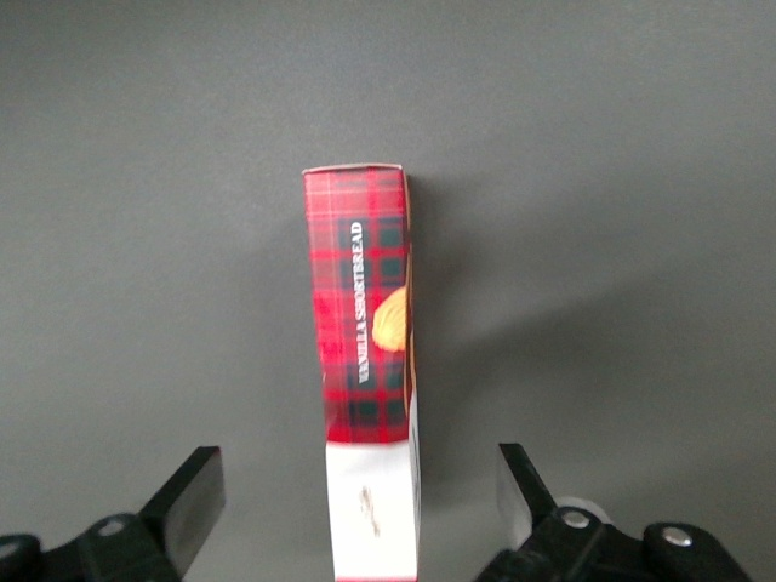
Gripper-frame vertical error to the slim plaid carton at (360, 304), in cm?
The gripper should go 4.2 cm up.
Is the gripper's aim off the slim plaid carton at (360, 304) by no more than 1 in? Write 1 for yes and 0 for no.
0
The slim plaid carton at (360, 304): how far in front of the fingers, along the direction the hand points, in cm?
Still 4.7 cm.
